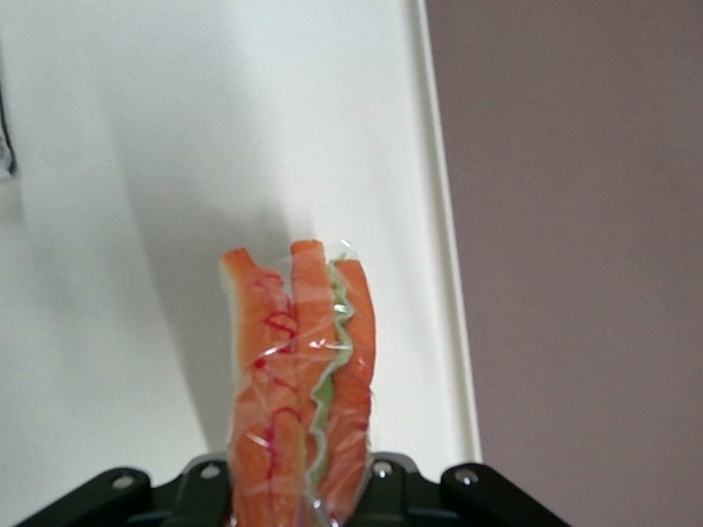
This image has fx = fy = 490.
Q: please estimate depth for the cream tray located at 184,108
A: approximately 23.0 centimetres
Q: Estimate the real-world distance between pixel 74,356 and the wrapped wedge located at 297,385.
A: approximately 15.5 centimetres
Q: What's the z-distance of the wrapped wedge located at 297,385 from the camera?
A: approximately 12.4 centimetres
Q: How much farther from the viewer is pixel 500,417 than pixel 74,356?
A: approximately 4.6 centimetres
Q: Say the depth of pixel 319,482.
A: approximately 10.7 centimetres
Q: Depth to pixel 119,357, please.
A: approximately 23.0 centimetres
Q: Please compute the straight-line distance between the cream tray located at 184,108 and pixel 119,357.
A: approximately 12.3 centimetres
